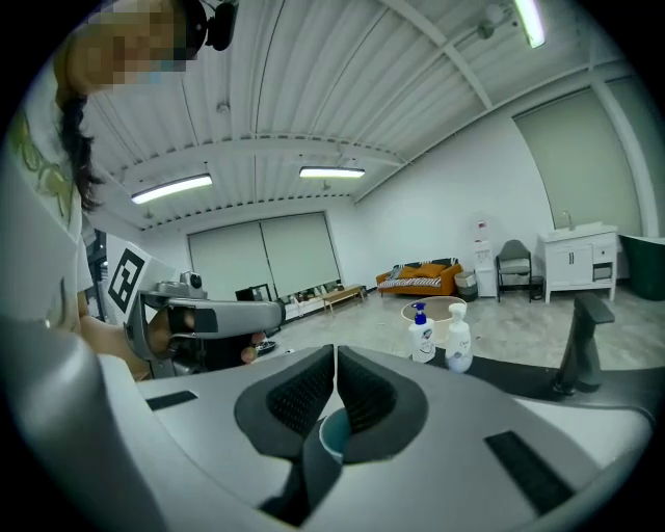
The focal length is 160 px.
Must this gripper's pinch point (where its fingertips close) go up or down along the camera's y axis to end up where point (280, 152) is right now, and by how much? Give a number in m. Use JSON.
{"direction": "up", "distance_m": 1.676}

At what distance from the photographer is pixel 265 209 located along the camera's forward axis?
359.0 cm

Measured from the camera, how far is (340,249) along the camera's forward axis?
14.329 feet

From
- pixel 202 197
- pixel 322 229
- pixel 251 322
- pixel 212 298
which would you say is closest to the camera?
pixel 251 322

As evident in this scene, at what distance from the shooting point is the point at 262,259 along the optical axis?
362.2 cm

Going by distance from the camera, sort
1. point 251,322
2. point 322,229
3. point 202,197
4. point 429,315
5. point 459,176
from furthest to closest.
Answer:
point 322,229
point 202,197
point 459,176
point 429,315
point 251,322

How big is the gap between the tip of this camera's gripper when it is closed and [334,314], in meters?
3.498

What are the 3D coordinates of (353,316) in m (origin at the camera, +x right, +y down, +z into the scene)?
(0.351, 0.920, 3.059)

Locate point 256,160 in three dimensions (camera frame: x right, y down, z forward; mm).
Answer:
(-1267, -1742, 2028)

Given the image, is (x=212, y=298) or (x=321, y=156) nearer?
(x=321, y=156)

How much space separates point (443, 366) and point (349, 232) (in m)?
4.410

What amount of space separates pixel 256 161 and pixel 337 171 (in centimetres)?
134.1

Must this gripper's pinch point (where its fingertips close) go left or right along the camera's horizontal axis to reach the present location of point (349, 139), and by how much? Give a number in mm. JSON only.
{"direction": "right", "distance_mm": 225}

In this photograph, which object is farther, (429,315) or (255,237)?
(255,237)

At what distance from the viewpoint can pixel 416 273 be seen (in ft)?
10.096

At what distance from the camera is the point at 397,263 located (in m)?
3.909

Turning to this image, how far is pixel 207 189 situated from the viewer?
2.208 meters

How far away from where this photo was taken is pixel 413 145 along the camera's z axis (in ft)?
8.013

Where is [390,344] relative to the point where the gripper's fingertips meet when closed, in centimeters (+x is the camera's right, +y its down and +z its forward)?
(66.5, 85.1, 165.5)

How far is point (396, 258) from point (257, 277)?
11.508ft

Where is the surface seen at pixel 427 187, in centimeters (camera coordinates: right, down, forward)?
(183.6, -167.1, 268.5)

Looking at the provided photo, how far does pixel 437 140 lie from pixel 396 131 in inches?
30.68

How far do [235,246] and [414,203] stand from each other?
13.847 ft

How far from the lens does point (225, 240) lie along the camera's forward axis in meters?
3.276

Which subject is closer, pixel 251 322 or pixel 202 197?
pixel 251 322

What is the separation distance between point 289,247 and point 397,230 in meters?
2.756

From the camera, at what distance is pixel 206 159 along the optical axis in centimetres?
137.9
